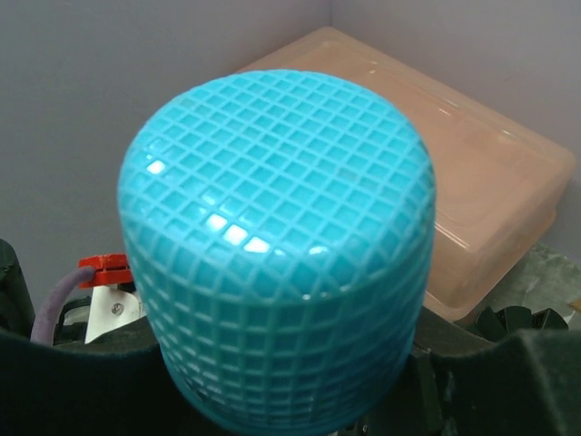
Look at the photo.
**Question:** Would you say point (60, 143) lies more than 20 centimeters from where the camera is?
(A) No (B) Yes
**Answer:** B

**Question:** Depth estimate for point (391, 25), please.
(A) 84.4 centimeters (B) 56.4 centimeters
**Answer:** B

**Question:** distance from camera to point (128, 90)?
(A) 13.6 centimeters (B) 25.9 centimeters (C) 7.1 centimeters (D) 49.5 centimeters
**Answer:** D

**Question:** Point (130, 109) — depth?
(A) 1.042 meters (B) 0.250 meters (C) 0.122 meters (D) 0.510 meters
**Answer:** D

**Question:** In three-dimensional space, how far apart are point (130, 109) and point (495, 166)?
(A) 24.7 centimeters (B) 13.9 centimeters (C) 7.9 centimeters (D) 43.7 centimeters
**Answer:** D

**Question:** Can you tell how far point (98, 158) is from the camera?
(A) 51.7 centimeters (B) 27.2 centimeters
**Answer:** A

